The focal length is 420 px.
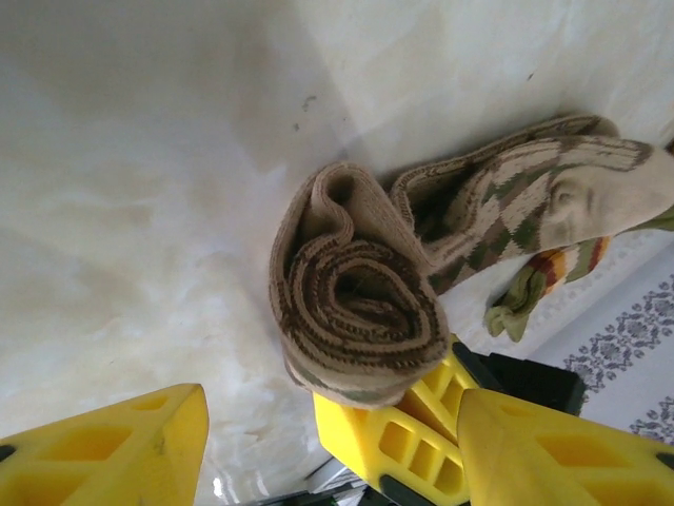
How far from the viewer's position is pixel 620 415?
2.204 feet

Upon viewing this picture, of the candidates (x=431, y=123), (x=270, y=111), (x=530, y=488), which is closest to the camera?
(x=530, y=488)

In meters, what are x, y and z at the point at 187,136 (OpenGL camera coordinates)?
(-0.027, 0.023, -0.078)

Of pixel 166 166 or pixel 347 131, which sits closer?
pixel 166 166

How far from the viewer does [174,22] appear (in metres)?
0.064

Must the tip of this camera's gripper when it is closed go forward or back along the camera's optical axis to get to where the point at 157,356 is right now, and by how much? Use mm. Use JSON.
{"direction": "forward", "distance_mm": 28}

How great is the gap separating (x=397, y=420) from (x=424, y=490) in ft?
0.080

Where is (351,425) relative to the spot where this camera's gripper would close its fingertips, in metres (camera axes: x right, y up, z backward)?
(0.006, -0.021, -0.041)

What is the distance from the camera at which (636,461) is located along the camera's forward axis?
62 mm

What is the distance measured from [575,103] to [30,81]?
170mm

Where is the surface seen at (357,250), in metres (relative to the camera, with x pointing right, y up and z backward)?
(0.006, 0.001, -0.098)

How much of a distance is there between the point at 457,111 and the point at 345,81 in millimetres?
45

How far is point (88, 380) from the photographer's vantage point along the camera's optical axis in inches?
4.41

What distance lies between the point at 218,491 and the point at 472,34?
271 millimetres

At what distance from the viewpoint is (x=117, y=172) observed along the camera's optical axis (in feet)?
0.248

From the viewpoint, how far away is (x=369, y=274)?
0.098 meters

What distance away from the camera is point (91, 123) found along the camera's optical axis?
0.067 meters

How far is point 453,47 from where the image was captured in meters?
0.101

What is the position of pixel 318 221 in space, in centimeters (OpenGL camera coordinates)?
(-0.3, 0.9, -10.3)

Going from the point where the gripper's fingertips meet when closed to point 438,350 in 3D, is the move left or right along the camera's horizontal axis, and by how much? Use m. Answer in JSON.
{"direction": "right", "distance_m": 0.023}

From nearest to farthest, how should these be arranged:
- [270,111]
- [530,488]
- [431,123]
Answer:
[530,488] → [270,111] → [431,123]

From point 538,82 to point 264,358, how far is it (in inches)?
5.37

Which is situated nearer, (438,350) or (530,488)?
(530,488)

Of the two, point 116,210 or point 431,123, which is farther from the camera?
point 431,123

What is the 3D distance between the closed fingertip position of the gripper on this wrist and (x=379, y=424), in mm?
49

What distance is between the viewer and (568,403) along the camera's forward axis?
157 mm

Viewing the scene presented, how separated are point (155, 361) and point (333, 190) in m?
0.073
